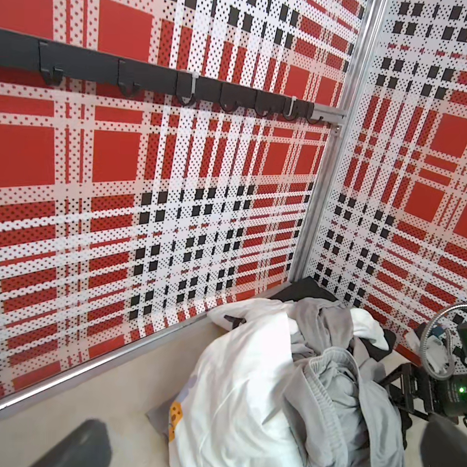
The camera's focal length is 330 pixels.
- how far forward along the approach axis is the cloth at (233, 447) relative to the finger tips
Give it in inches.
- 8.3 in
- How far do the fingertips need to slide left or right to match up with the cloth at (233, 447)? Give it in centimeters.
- Left: 3.6 cm
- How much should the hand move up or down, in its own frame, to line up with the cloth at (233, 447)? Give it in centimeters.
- Down: 31.2 cm
